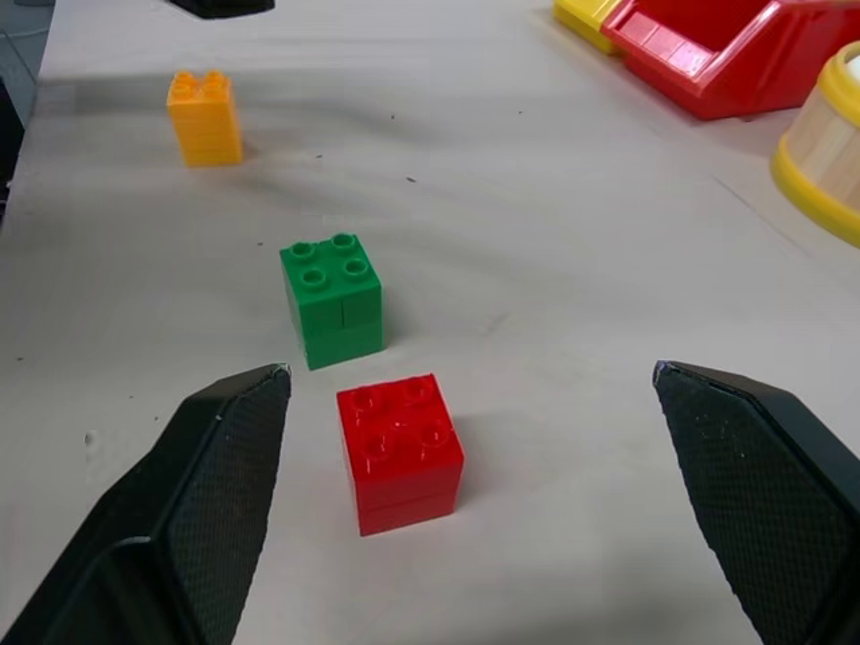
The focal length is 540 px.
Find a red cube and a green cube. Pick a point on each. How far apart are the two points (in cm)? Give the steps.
Red cube: at (401, 453), depth: about 14.5 cm
Green cube: at (333, 297), depth: about 18.3 cm
Offset in the image plane: about 5.0 cm
Depth offset = 18.3 - 14.5 = 3.8 cm
Distance = sqrt(offset in the image plane^2 + depth offset^2) = sqrt(5.0^2 + 3.8^2) = 6.3 cm
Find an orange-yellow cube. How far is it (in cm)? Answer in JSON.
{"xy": [204, 118], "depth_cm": 27.3}
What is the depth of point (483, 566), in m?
0.16
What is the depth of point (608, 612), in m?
0.14
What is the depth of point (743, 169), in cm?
33.7
